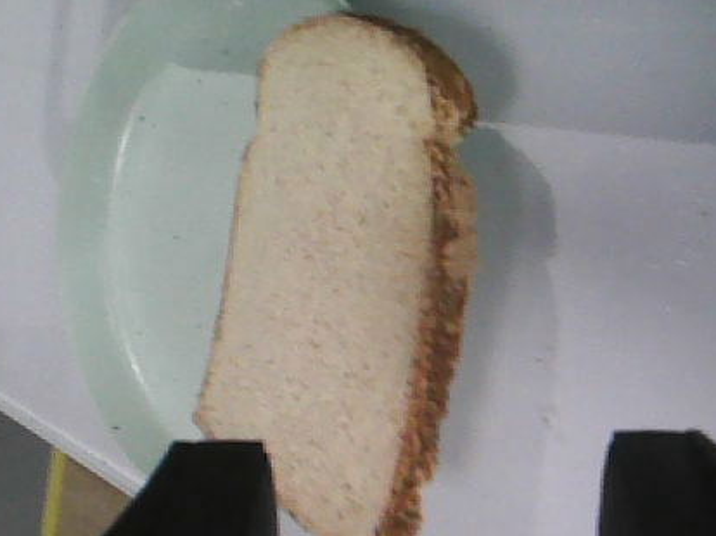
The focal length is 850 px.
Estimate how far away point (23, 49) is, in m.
0.417
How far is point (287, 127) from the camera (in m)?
0.252
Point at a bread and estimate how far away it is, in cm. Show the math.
Pixel: (345, 287)
Edges: (302, 524), (393, 22)
Apparent span = √((393 − 302)² + (524 − 22)²) = 510 px
True span ≈ 13.6 cm
Depth = focal length × true span ÷ apparent span = 850 × 13.6 ÷ 510 = 22.7 cm
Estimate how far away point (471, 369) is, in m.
0.245
